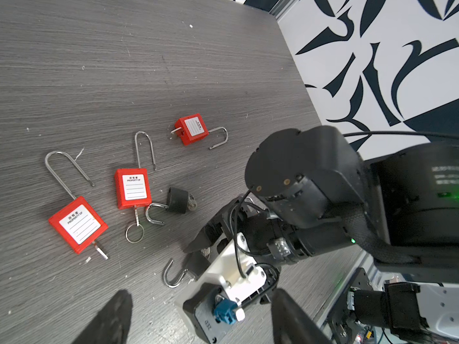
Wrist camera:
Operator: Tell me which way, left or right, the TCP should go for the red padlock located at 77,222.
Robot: left
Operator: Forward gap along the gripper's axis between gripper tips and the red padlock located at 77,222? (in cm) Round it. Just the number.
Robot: 13
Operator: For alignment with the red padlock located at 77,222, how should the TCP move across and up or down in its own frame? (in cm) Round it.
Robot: 13 left; 5 down
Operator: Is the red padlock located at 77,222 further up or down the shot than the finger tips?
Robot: up
